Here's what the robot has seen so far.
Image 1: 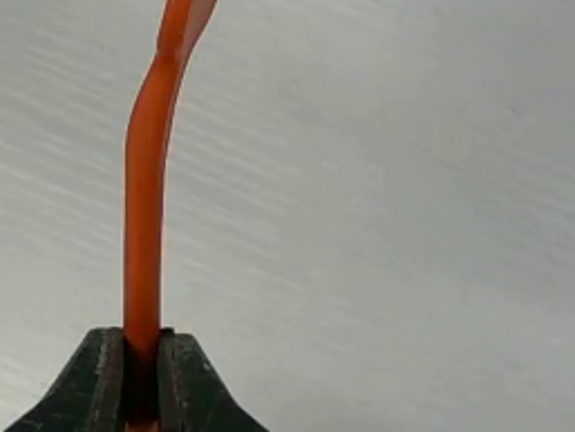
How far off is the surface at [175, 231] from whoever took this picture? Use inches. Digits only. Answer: 9.9
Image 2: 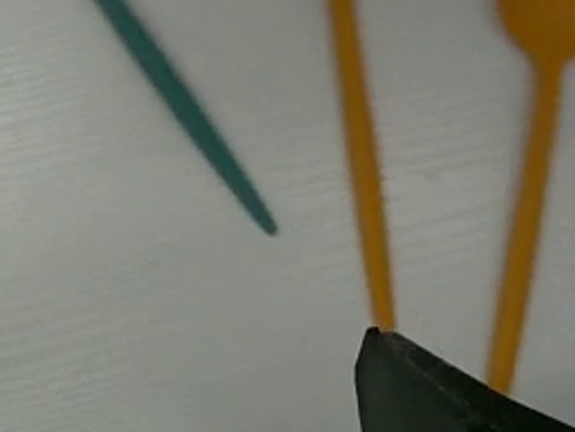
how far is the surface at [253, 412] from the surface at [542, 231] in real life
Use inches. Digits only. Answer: 4.2
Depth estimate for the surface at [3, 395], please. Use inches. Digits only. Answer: 11.0
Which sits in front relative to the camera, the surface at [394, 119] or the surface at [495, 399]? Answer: surface at [495, 399]
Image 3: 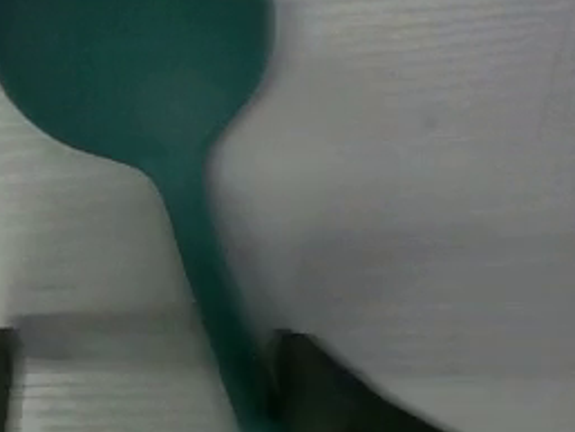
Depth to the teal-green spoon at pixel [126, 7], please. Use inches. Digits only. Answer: 4.8
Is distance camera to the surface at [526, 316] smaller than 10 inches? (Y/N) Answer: Y.
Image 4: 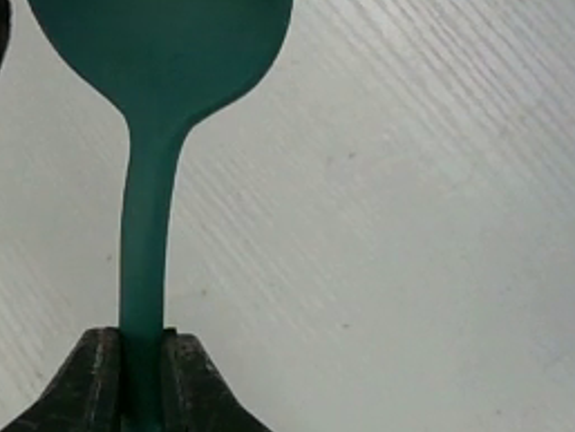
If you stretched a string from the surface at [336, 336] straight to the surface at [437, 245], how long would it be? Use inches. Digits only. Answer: 1.9
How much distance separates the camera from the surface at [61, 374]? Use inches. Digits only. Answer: 4.5
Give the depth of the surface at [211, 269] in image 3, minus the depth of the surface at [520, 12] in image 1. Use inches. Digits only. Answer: -3.6
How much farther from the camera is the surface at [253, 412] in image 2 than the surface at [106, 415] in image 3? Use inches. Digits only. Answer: 5.1
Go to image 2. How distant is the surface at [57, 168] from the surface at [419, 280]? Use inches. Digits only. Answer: 4.7
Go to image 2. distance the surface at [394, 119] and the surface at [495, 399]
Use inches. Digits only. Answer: 7.1
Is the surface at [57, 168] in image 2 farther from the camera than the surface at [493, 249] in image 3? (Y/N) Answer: Y.
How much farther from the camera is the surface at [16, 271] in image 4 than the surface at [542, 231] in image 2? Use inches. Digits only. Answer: 2.0
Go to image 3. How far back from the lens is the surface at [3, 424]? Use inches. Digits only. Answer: 5.0
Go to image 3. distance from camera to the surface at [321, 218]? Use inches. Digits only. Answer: 5.7
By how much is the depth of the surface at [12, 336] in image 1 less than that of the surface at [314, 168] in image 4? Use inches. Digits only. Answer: 2.8
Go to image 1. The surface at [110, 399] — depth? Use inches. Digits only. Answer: 4.5
